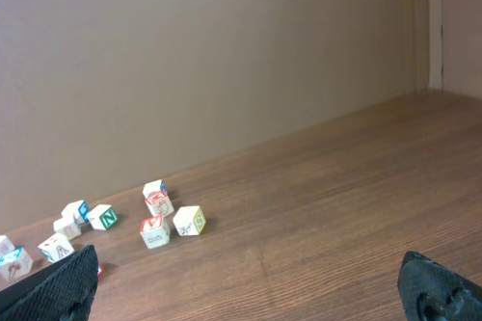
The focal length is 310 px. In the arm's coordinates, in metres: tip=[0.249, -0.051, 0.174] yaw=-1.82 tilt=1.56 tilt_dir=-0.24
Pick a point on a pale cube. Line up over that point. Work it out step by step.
Pale cube: pixel (188, 220)
Where the gripper would land: below the image
Gap right in the image ~ -0.131 m
Gap up in the image ~ 0.272 m
Image right, in the arm's axes = (cos(yaw), sin(yaw)) = (cos(-1.82), sin(-1.82)) = (-0.247, -0.969)
Image up, in the arm's axes = (-sin(yaw), cos(yaw)) = (0.969, -0.247)
Move = gap right * image right + gap up * image up = -0.131 * (-0.247, -0.969) + 0.272 * (0.969, -0.247) = (0.296, 0.060) m
Goal = tip + move = (0.249, -0.051) + (0.296, 0.060) = (0.545, 0.009) m
Distance to move = sqrt(0.296**2 + 0.060**2) = 0.302 m
Lined up before the move (within 0.02 m)? 0.302 >= 0.02, so no
